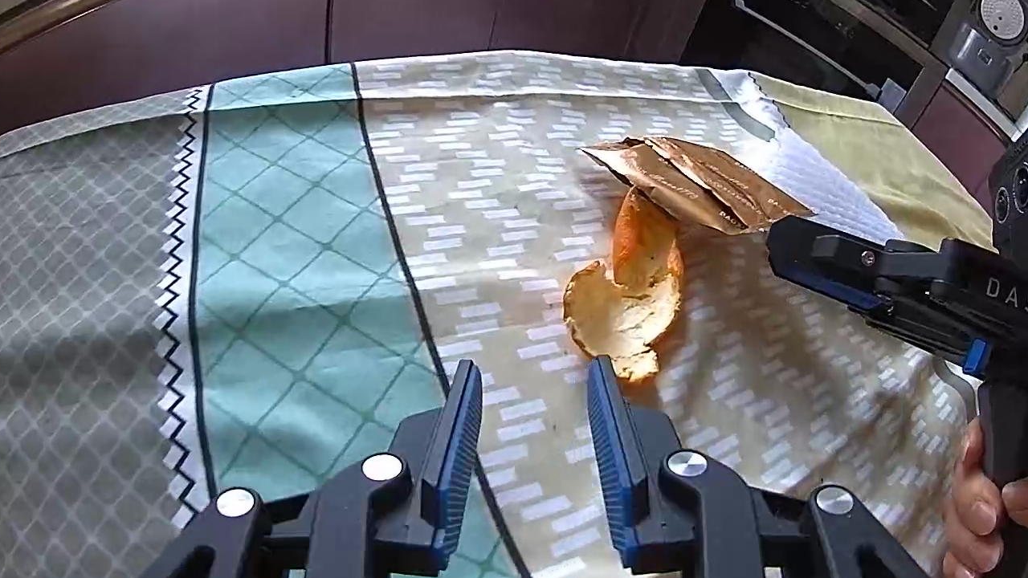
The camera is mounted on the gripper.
**Suppose a robot drags the crumpled gold wrapper a little to the right. Relative to the image, is that toward the centre or away from the centre?**
away from the centre

**In a selfie-style mirrored version of this photo, is the crumpled gold wrapper on the left side?**
yes

